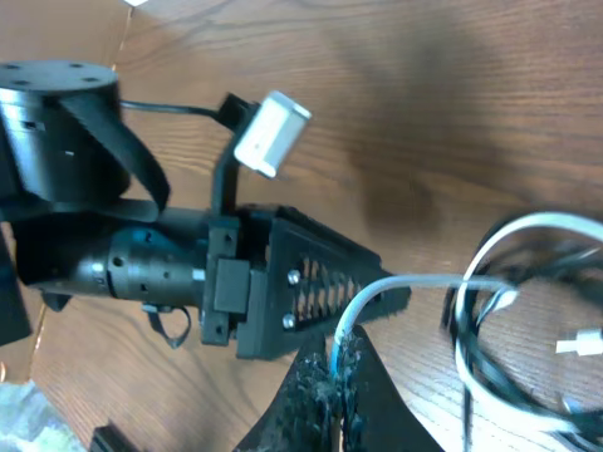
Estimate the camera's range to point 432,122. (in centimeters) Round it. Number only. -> 35
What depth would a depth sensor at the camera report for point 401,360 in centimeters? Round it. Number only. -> 33
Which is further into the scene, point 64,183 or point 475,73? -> point 475,73
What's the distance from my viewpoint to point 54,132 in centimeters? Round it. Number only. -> 17
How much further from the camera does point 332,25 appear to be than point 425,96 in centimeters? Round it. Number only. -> 10
